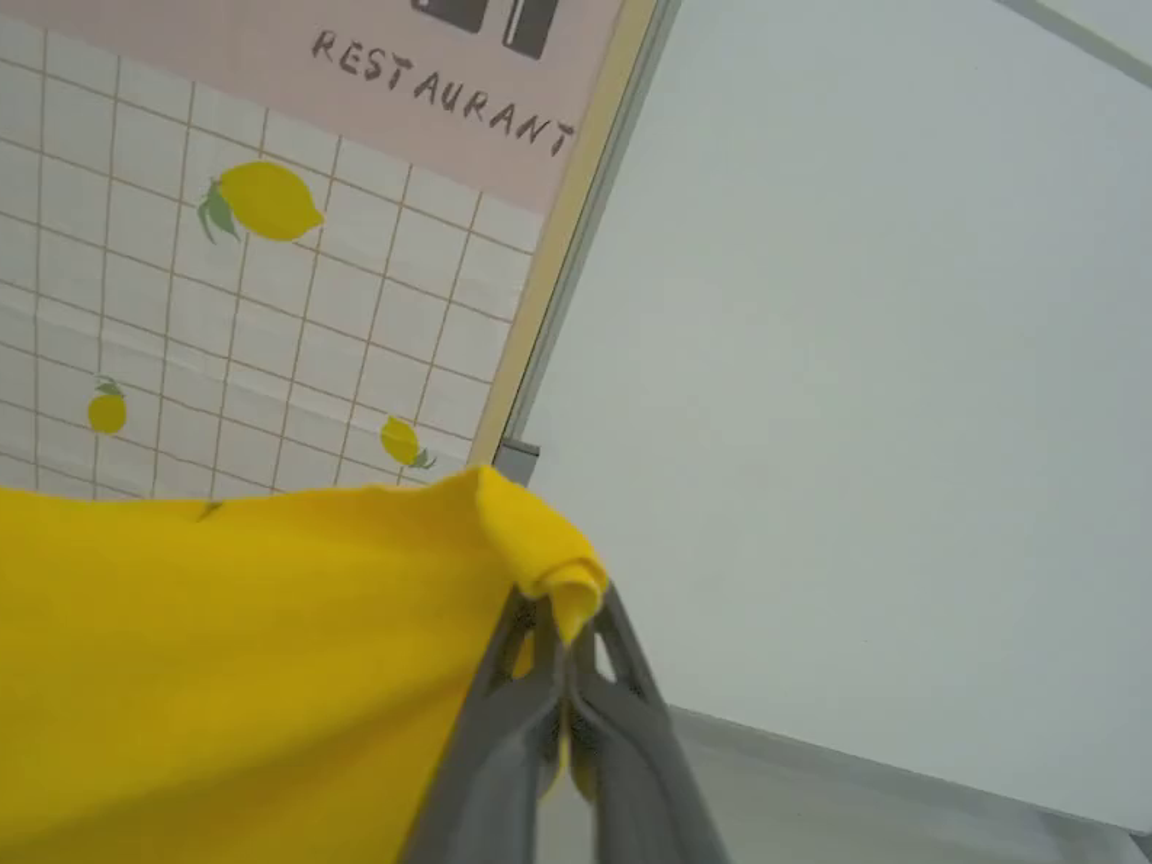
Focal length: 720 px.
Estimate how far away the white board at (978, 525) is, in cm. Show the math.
Actual span ≈ 82.5 cm
Edges: (890, 764), (1142, 89)
Apparent span = sqrt((1142 - 890)^2 + (764 - 89)^2) = 721 px
Depth = focal length * actual span / apparent span = 720 * 82.5 / 721 = 82.4 cm
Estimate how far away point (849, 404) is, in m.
0.75
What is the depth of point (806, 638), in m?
0.90
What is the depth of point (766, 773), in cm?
105.6
